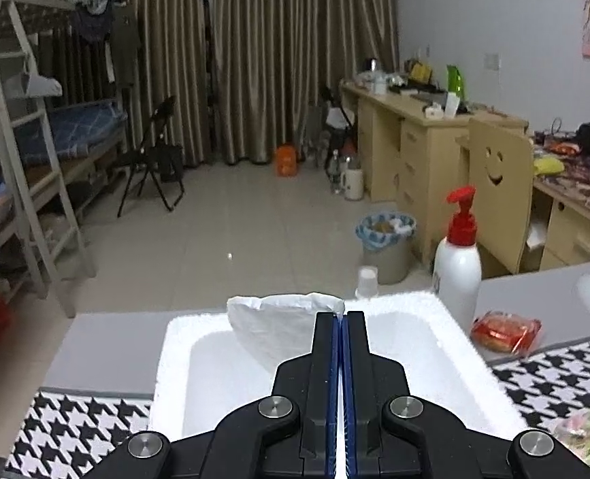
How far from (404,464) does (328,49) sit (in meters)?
3.852

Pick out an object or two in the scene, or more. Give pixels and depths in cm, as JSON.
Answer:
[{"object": "thin white paper towel", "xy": [277, 320], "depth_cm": 14.2}, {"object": "open white foam box", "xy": [461, 354], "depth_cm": 21.5}]

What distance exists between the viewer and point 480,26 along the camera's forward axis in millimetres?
2062

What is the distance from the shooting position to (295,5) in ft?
10.757

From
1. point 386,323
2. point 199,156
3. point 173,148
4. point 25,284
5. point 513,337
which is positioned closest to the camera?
point 386,323

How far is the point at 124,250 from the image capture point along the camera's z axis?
235.3cm

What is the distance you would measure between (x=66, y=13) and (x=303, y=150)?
225.4 centimetres

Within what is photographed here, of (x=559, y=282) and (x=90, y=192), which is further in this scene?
(x=90, y=192)

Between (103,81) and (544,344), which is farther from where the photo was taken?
(103,81)

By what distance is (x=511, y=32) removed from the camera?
177.9 centimetres

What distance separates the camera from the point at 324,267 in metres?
2.098

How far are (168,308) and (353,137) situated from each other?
197.8cm

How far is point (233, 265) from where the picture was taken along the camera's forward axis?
216.6 cm

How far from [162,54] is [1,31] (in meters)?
1.607

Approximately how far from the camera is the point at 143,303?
1.862 m

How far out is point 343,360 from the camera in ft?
0.348

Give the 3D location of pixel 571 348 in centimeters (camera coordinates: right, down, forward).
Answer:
(32.7, 13.7, 41.1)

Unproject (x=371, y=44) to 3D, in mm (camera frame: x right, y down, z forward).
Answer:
(676, -1776, 3486)
